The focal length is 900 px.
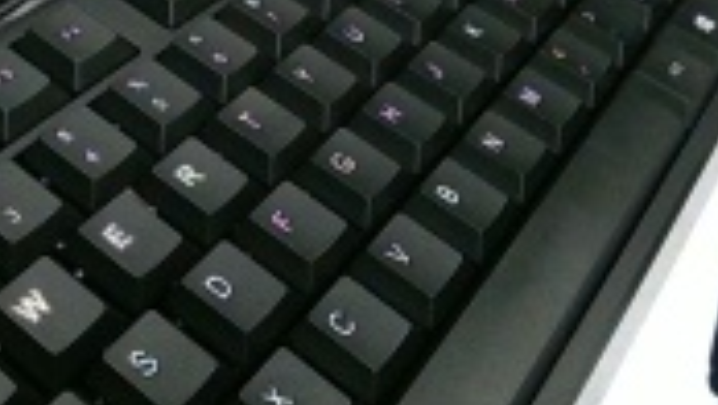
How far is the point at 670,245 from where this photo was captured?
210 millimetres

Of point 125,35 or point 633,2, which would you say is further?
point 633,2

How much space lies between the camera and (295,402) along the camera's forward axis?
14.0 centimetres

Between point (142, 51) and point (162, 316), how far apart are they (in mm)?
62

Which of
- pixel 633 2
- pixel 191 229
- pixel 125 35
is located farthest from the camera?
pixel 633 2

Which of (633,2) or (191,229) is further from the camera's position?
(633,2)

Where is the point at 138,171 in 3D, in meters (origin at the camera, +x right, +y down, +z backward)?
(-0.041, -0.006, -0.161)

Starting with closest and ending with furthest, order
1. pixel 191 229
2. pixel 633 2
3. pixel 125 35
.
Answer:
pixel 191 229 < pixel 125 35 < pixel 633 2

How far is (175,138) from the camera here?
168mm

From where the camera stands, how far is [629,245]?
18.8cm

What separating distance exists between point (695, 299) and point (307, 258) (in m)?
0.091

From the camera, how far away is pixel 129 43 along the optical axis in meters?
0.181

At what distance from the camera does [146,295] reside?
0.477 ft

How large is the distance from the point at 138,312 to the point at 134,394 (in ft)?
0.052

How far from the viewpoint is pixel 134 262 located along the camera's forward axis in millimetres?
145

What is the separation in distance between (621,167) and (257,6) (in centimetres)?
8.3

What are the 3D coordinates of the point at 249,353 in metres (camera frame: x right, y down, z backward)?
(-0.018, 0.024, -0.145)

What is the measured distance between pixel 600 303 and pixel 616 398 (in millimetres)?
19

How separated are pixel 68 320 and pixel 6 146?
40 mm

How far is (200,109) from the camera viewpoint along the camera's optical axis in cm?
17.2

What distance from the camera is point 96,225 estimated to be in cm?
14.7

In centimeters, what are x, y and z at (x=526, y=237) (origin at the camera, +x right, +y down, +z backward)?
(3.0, 0.6, -17.7)
